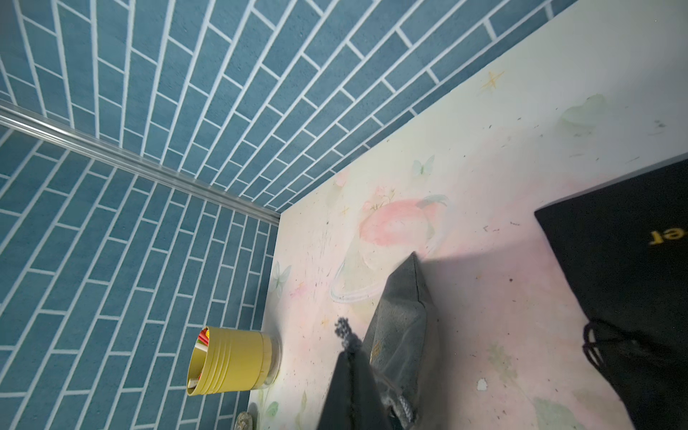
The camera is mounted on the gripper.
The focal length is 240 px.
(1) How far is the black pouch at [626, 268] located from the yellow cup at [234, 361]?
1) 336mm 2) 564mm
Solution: 2
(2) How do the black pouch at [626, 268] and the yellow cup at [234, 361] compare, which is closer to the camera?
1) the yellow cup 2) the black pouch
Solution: 2
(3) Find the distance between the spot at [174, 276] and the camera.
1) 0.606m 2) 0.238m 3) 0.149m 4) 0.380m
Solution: 1
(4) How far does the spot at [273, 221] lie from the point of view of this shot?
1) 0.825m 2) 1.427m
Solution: 1
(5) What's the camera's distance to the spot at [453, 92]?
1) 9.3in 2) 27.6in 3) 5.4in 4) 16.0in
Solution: 4
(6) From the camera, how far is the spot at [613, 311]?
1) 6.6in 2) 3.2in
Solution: 1
